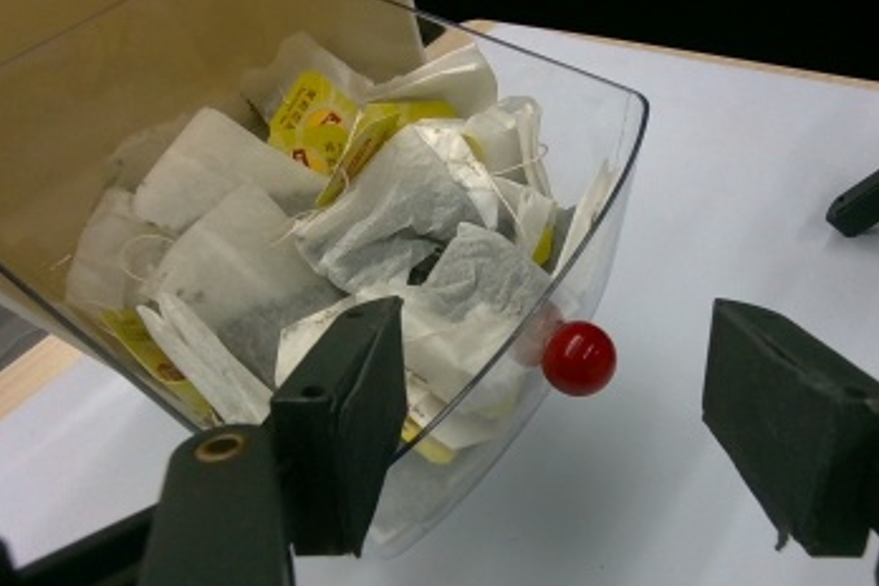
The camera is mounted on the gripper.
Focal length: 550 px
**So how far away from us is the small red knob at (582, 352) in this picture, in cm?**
12

